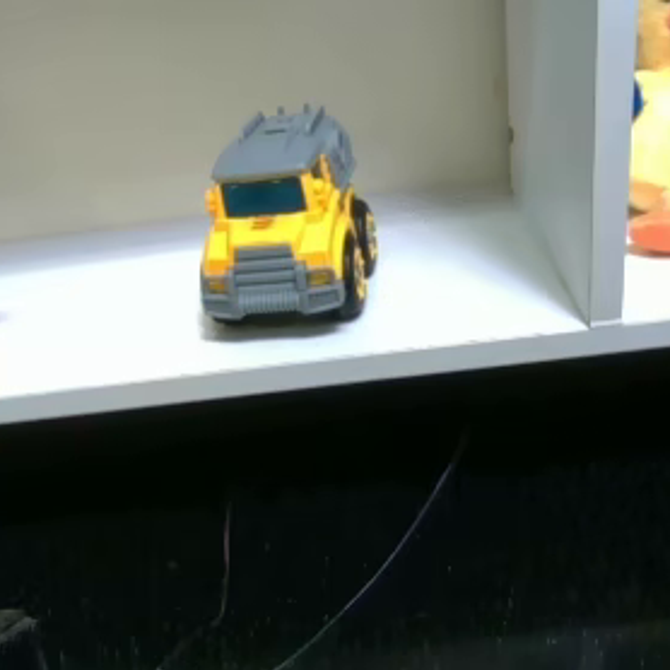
What's the actual width across the yellow truck at 288,263?
[A] 15.4cm
[B] 7.2cm
[C] 3.4cm
B
